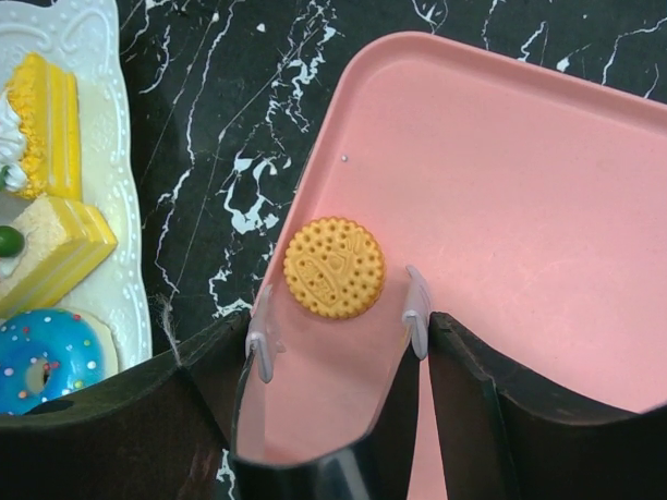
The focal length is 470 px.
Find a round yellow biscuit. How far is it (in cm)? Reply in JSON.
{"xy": [335, 267], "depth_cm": 22.2}
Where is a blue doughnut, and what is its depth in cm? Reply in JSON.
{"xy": [35, 360], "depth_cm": 21.9}
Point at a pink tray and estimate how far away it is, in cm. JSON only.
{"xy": [607, 218], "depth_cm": 21.8}
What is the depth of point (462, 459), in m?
0.099
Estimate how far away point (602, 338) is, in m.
0.216
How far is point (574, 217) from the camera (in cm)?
22.0
